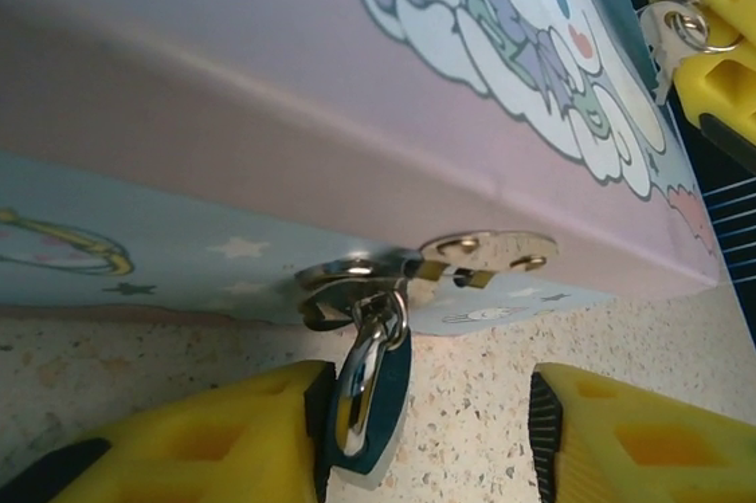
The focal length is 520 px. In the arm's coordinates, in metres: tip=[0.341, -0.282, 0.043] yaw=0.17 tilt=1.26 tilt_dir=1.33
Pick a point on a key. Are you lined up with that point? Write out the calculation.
Key: at (655, 48)
Where the gripper would land if it went straight down: (312, 412)
Error right in the image: about 0.019 m
Error up in the image: about 0.069 m
Image right, in the arm's axes = (cos(yaw), sin(yaw)) = (cos(0.17), sin(0.17)) = (0.986, 0.169)
Image up, in the arm's axes = (-sin(yaw), cos(yaw)) = (-0.169, 0.986)
Move = error right * image right + error up * image up = 0.019 * (0.986, 0.169) + 0.069 * (-0.169, 0.986) = (0.007, 0.071) m
Goal = tip + move = (0.341, -0.282) + (0.007, 0.071) = (0.348, -0.211) m
Length of the move = sqrt(0.007^2 + 0.071^2) = 0.071 m
Lined up (within 0.02 m)? 0.071 >= 0.02, so no
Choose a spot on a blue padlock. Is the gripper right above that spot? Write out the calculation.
Blue padlock: at (373, 405)
Where the gripper would land if it went straight down: (312, 412)
Error right in the image: about -0.017 m, ignoring height (the point only appears right of the landing spot because of the viewpoint)
Error up in the image: about -0.006 m
Image right, in the arm's axes = (cos(yaw), sin(yaw)) = (cos(0.17), sin(0.17)) = (0.986, 0.169)
Image up, in the arm's axes = (-sin(yaw), cos(yaw)) = (-0.169, 0.986)
Move = error right * image right + error up * image up = -0.017 * (0.986, 0.169) + (-0.006) * (-0.169, 0.986) = (-0.016, -0.009) m
Goal = tip + move = (0.341, -0.282) + (-0.016, -0.009) = (0.325, -0.291) m
Length of the move = sqrt((-0.016)^2 + (-0.009)^2) = 0.018 m
Lined up (within 0.02 m)? 0.018 < 0.02, so yes
